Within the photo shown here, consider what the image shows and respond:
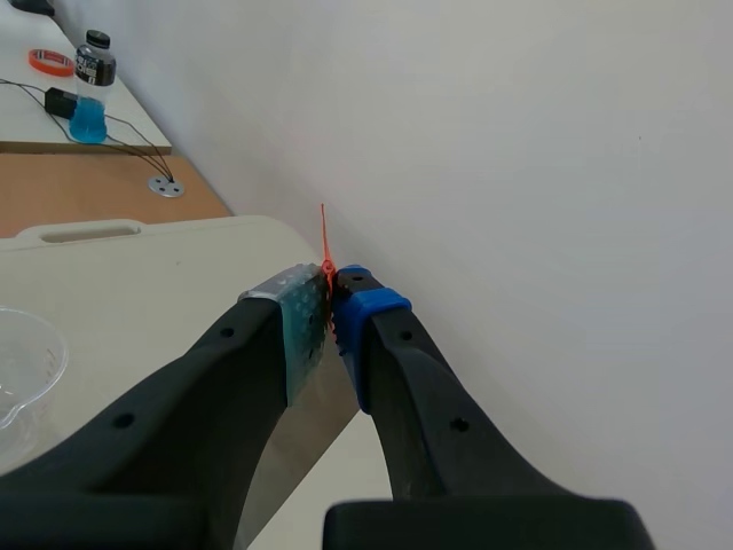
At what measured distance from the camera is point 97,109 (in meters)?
0.930

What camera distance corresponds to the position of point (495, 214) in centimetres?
61.7

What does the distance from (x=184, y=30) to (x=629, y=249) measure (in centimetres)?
98.4

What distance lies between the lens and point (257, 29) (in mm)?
831

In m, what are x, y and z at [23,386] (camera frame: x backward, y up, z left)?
(-0.321, -0.083, 0.254)

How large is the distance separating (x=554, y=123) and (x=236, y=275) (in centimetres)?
43.7

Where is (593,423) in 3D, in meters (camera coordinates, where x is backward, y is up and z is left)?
(-0.587, -0.200, -0.291)

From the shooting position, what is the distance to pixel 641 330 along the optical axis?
530 mm

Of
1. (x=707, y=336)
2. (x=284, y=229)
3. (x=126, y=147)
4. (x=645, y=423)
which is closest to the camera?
(x=707, y=336)

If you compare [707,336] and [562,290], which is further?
[562,290]

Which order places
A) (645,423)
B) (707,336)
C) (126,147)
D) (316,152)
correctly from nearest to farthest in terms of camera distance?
1. (707,336)
2. (645,423)
3. (316,152)
4. (126,147)

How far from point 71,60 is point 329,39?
33.06 inches

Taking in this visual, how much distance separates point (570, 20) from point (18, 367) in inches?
24.77

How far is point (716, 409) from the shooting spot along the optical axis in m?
0.500

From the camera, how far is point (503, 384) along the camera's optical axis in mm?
663

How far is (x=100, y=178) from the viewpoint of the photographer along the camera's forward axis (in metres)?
0.906

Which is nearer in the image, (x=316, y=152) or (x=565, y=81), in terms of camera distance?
(x=565, y=81)

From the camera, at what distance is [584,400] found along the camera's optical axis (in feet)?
1.938

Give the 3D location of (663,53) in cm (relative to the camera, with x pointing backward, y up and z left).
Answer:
(-46.0, 22.8, -30.2)

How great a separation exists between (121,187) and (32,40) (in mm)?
578

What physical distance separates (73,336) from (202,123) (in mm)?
722

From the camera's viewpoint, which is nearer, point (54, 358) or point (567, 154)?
point (54, 358)

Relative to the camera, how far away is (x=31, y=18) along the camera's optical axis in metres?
1.198
